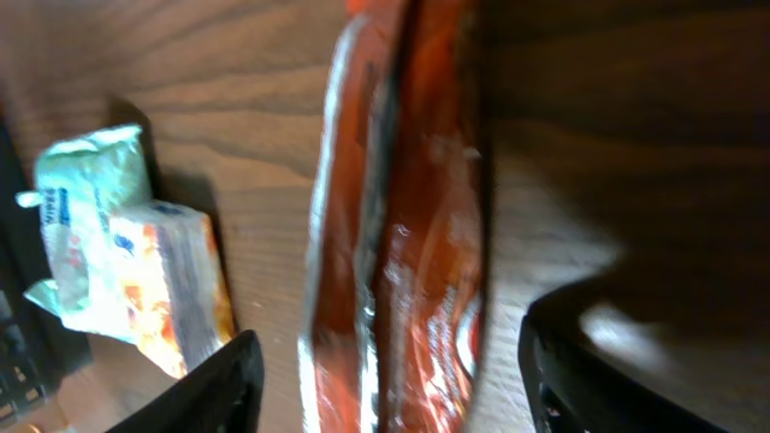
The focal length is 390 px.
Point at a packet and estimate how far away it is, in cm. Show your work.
Position in the image: (166, 268)
Edge pixels: (126, 299), (222, 276)
Span in pixels = √((222 - 126)² + (299 - 276)²) = 99 px
Real span ≈ 4.2 cm
Depth = focal length × real span / span in pixels = 390 × 4.2 / 99 = 16.5 cm
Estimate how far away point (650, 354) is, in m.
0.079
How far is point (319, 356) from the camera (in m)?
0.093
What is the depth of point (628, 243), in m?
0.076
